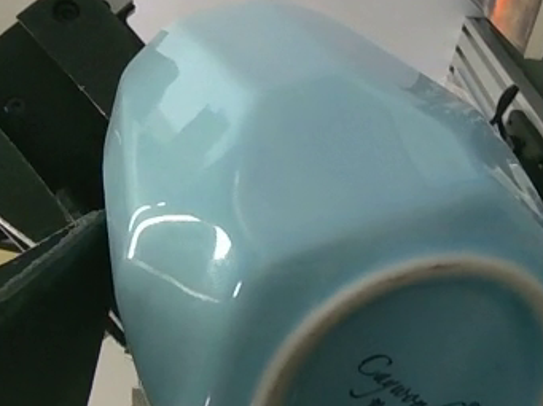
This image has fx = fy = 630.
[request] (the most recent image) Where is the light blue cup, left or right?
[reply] right
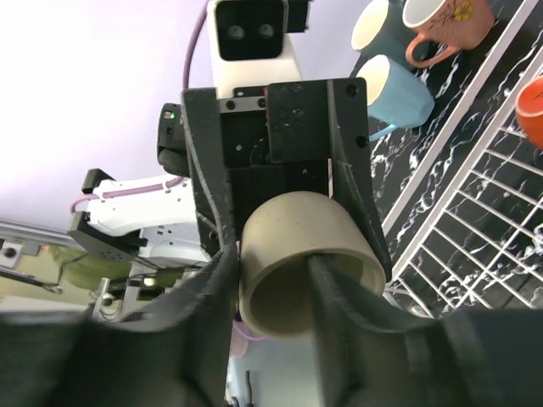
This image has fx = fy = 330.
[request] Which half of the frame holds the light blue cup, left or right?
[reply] right
